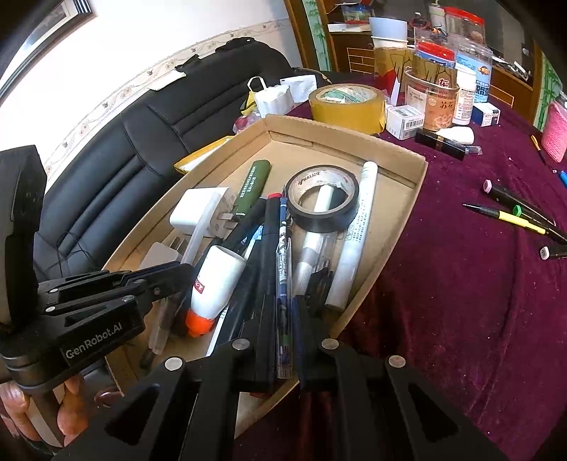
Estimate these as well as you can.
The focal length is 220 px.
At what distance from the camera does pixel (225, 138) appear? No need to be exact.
38 inches
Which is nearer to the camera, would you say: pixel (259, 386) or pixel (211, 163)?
Pixel (259, 386)
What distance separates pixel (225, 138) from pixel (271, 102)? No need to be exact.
14 inches
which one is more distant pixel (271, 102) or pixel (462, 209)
Pixel (271, 102)
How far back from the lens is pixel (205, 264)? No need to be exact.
6 inches
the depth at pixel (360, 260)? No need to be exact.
6 inches
